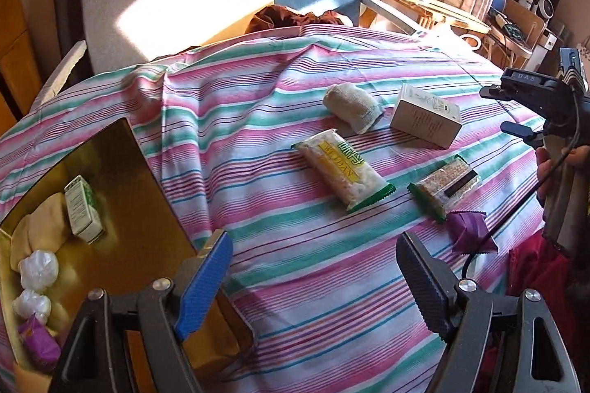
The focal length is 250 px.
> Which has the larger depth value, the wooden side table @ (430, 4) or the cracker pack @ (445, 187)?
the wooden side table
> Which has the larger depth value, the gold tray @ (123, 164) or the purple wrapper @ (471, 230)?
the gold tray
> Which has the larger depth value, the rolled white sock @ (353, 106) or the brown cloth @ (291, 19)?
the brown cloth
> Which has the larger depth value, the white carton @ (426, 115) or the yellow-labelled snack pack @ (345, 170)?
the white carton
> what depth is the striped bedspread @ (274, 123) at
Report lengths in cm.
about 32.2 centimeters
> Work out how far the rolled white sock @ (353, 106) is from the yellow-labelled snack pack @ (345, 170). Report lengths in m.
about 0.097 meters
